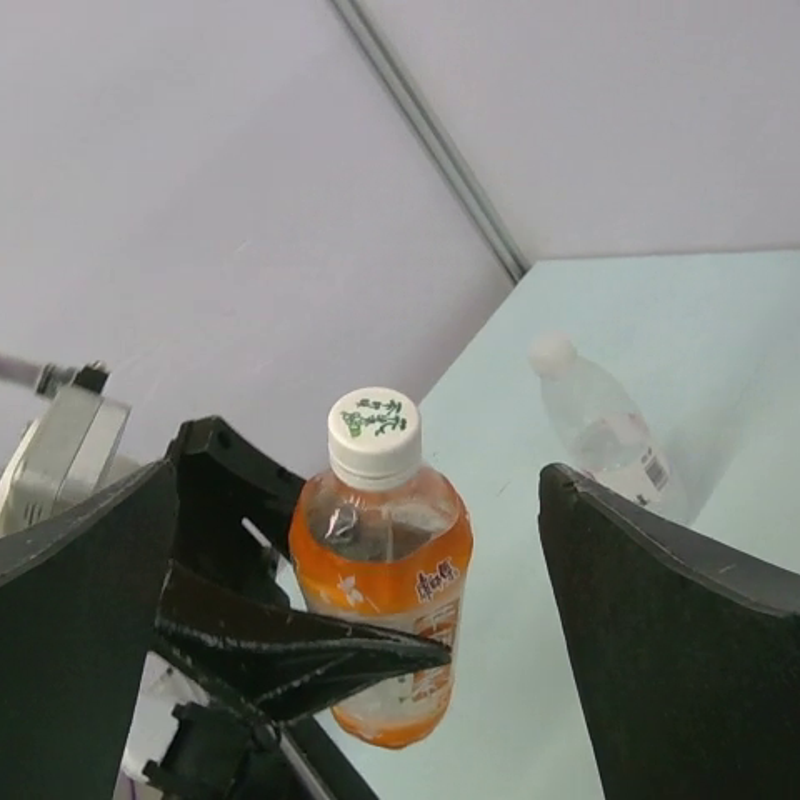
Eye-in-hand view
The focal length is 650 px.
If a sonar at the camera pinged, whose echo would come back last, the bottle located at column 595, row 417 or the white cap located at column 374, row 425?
the bottle

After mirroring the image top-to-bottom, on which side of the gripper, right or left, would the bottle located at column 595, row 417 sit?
right

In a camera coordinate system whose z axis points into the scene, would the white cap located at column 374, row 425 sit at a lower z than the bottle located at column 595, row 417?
yes

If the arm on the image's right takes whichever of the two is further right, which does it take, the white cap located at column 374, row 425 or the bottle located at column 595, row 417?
the bottle

